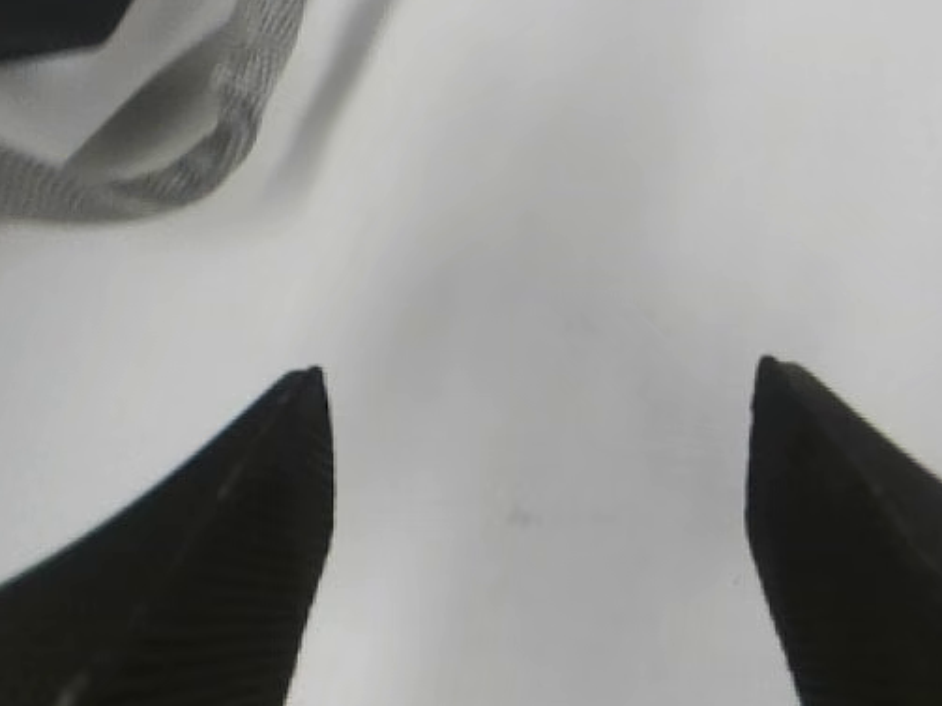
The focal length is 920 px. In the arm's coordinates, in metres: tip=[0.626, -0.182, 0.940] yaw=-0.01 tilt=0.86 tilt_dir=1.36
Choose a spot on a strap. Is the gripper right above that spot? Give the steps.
Strap: pixel (246, 68)
Going straight down, the gripper lands at: (410, 544)
Error right in the image: about -0.062 m
Error up in the image: about 0.151 m
Image right, in the arm's axes = (cos(yaw), sin(yaw)) = (cos(-0.01), sin(-0.01)) = (1.000, -0.010)
Image up, in the arm's axes = (-sin(yaw), cos(yaw)) = (0.010, 1.000)
Move = error right * image right + error up * image up = -0.062 * (1.000, -0.010) + 0.151 * (0.010, 1.000) = (-0.060, 0.152) m
New position = tip + move = (0.626, -0.182) + (-0.060, 0.152) = (0.566, -0.030) m
Distance to move = sqrt((-0.060)^2 + 0.152^2) = 0.163 m
Lined up (within 0.02 m)? 0.163 >= 0.02, so no
